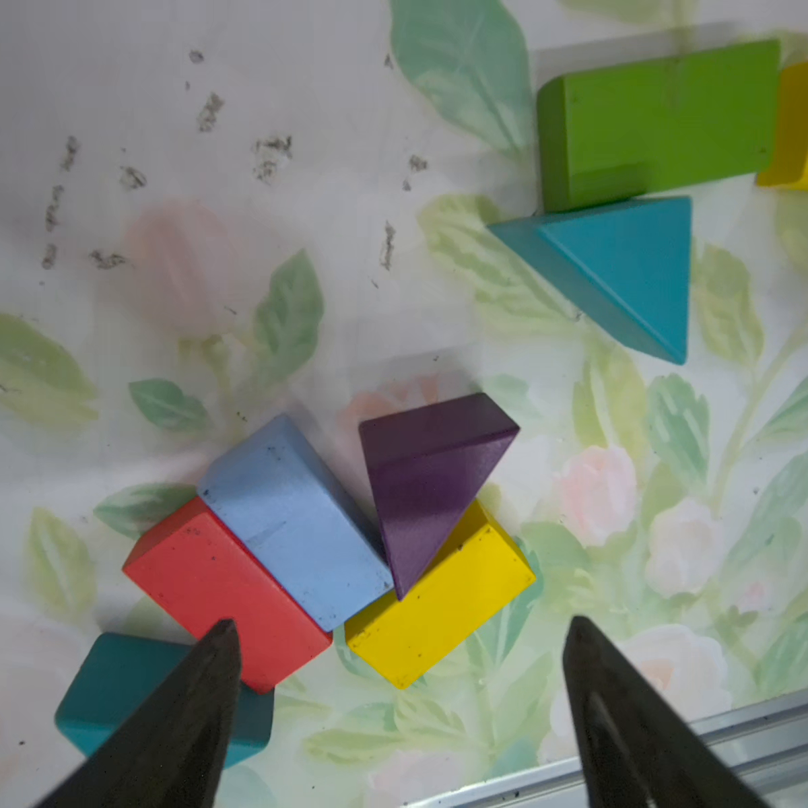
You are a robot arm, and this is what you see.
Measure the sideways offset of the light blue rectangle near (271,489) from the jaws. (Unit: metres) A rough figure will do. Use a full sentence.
The lateral move that lines the hand up with the light blue rectangle near (271,489) is 0.04 meters left.

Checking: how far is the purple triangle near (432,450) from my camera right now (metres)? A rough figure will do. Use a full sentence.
The distance from the camera to the purple triangle near (432,450) is 0.12 meters.

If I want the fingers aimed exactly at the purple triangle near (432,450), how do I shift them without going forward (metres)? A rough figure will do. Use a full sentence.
The end effector points straight at the purple triangle near (432,450) after shifting 0.01 meters right and 0.02 meters up.

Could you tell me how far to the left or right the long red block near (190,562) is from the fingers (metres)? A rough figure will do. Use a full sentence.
To line the gripper up with the long red block near (190,562), it needs to move 0.06 meters left.

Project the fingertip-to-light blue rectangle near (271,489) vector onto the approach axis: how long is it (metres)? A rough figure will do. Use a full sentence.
The approach-axis offset between the TCP and the light blue rectangle near (271,489) is 0.04 meters.

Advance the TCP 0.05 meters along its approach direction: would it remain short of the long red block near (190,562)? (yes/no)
no

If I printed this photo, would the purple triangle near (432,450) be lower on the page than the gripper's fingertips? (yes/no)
No.

